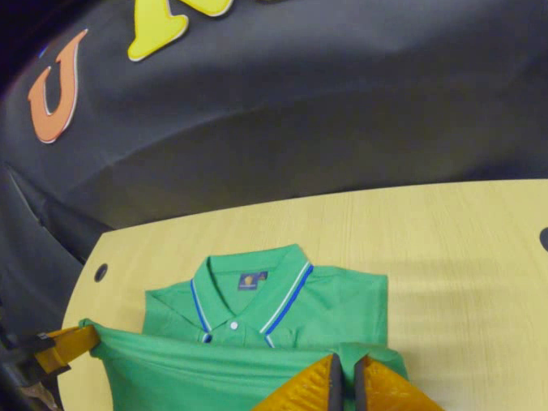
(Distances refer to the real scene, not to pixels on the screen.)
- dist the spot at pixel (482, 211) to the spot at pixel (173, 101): 0.47m
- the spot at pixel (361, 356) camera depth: 0.11m
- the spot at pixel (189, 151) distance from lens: 0.39m
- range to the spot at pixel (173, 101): 0.33m
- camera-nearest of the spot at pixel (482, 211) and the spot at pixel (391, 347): the spot at pixel (391, 347)
